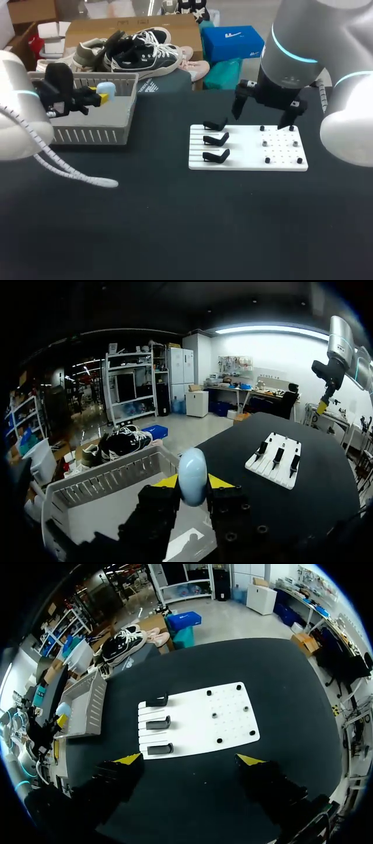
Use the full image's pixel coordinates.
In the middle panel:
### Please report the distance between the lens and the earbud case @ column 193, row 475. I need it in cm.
9.2

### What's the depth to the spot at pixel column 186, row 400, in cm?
296.1

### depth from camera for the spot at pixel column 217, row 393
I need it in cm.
367.2

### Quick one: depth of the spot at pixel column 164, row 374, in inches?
121.2

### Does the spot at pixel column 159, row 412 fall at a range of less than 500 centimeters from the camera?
Yes

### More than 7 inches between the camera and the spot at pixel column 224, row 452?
Yes

